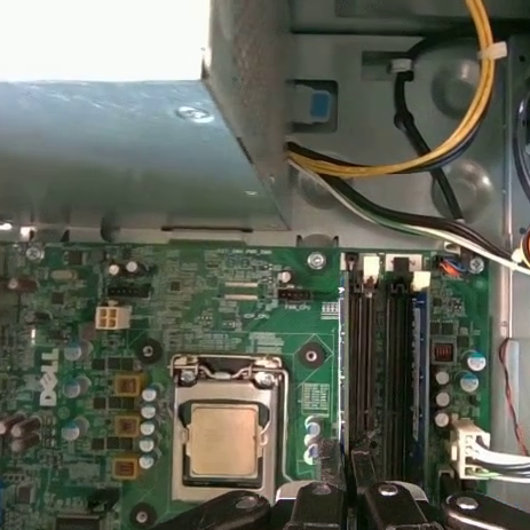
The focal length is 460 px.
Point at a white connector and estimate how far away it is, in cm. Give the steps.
Location: (465, 434)
Edges: (469, 420), (469, 479)
Size in pixels = 479 − 420 = 59 px
Actual size ≈ 2.3 cm
Depth = focal length × actual size / size in pixels = 460 × 2.3 / 59 = 17.9 cm
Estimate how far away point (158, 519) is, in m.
0.206
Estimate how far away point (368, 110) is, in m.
0.224
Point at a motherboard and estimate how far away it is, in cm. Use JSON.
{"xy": [150, 380], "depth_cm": 20.8}
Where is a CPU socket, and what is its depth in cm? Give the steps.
Location: (229, 395)
Edges: (174, 428), (284, 428)
Size in pixels = 284 − 174 = 110 px
Actual size ≈ 4.9 cm
Depth = focal length × actual size / size in pixels = 460 × 4.9 / 110 = 20.5 cm
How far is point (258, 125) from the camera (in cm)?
11.8
